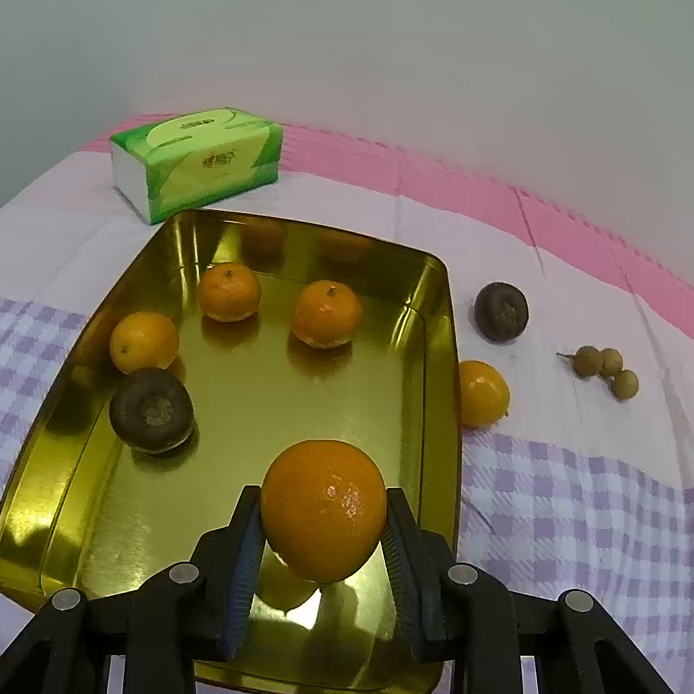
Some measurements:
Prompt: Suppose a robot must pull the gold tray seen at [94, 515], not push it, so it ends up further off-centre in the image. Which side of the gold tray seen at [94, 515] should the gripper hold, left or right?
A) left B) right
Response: A

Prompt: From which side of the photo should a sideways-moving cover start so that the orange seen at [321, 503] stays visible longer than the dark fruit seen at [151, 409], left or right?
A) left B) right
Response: A

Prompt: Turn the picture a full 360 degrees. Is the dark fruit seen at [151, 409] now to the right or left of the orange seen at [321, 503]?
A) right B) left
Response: B

